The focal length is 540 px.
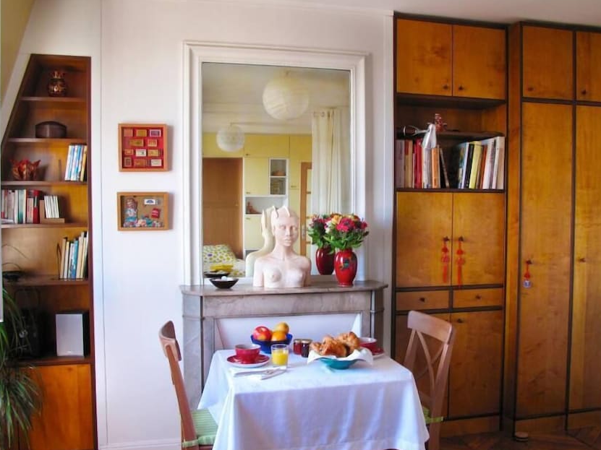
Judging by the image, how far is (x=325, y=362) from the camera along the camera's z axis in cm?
227

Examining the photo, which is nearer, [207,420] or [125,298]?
[207,420]

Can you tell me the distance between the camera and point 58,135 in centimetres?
298

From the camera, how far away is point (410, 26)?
3.28m

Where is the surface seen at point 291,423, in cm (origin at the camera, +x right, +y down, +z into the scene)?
(-3, 77, 206)

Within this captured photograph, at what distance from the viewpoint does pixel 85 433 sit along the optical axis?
115 inches

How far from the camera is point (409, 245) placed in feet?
10.8

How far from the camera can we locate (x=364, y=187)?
319cm

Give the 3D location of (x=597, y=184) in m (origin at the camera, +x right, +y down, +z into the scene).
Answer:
(1.93, -0.26, 3.43)

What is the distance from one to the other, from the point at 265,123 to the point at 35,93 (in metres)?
1.32

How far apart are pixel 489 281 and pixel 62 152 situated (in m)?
2.71

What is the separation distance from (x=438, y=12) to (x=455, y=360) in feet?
7.06

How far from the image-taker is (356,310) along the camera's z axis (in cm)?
294

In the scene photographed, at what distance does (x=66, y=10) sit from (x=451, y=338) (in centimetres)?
260

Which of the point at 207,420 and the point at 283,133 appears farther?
the point at 283,133

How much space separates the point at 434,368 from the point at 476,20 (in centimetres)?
221

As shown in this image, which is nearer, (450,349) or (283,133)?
(450,349)

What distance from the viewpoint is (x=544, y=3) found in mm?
3086

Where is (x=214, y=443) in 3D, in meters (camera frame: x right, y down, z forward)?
(-0.33, 0.85, 2.07)

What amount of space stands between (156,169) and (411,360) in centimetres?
173

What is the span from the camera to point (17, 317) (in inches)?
106
